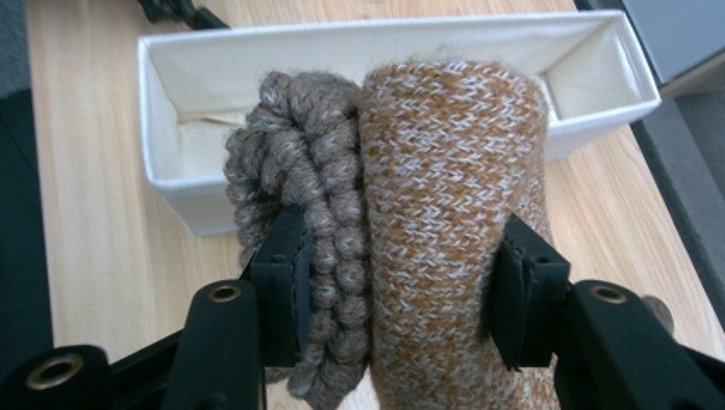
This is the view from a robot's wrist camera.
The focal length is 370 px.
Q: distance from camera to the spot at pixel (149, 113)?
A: 21.7 cm
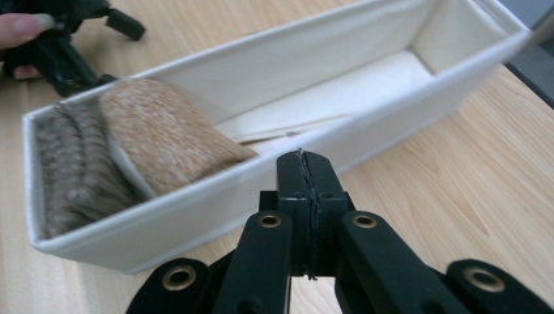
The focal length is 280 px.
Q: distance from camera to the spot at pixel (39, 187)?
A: 17.3 cm
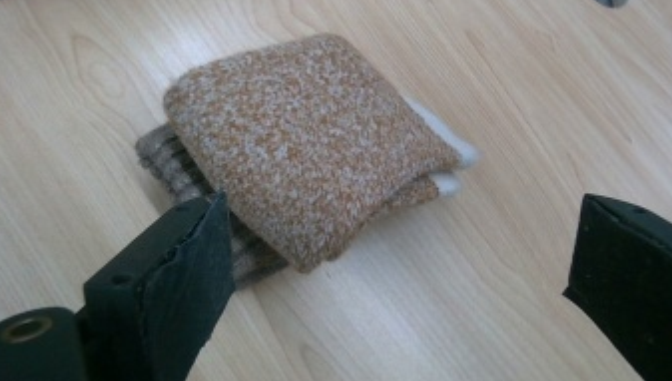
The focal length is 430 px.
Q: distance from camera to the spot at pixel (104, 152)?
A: 23.8 cm
